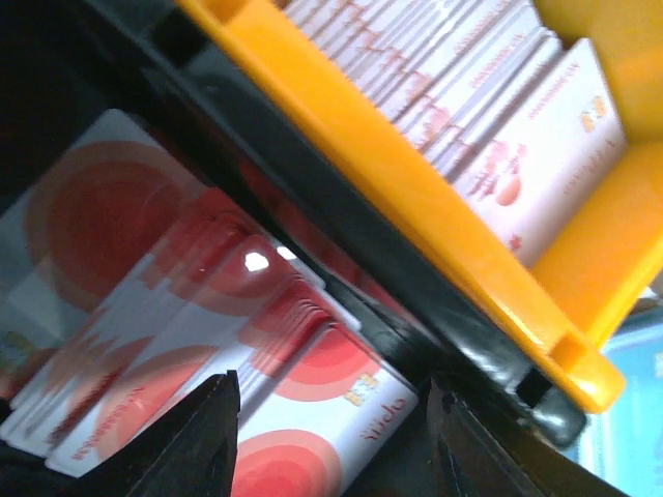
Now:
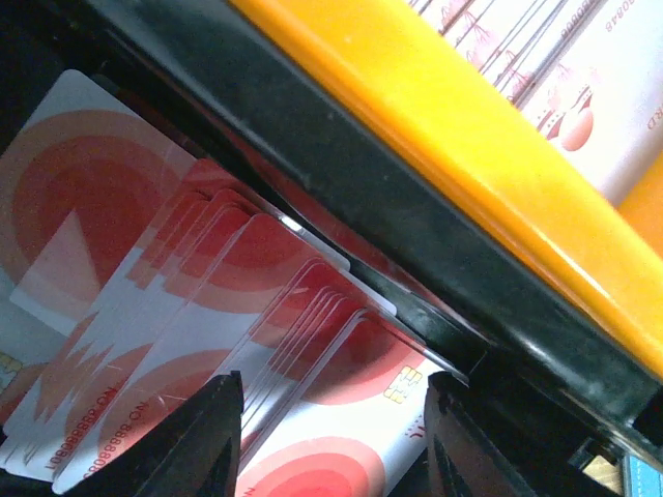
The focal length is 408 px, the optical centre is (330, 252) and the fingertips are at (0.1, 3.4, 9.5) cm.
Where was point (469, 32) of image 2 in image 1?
[426, 109]
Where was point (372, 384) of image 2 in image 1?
[334, 386]
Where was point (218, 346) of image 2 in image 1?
[209, 342]
